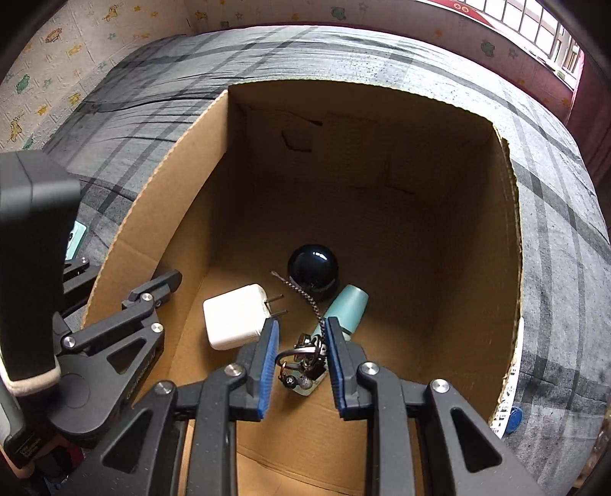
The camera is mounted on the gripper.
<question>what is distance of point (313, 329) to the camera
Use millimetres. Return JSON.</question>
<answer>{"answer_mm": 184}</answer>
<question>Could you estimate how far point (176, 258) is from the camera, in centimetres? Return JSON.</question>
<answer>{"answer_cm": 17.0}</answer>
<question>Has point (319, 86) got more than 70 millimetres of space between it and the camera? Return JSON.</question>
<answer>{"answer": true}</answer>
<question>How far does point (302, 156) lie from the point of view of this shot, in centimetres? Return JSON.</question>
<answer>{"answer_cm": 21.4}</answer>
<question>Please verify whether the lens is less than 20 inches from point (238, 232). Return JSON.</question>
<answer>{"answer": true}</answer>
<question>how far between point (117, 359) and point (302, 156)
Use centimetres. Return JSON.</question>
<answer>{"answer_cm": 22.2}</answer>
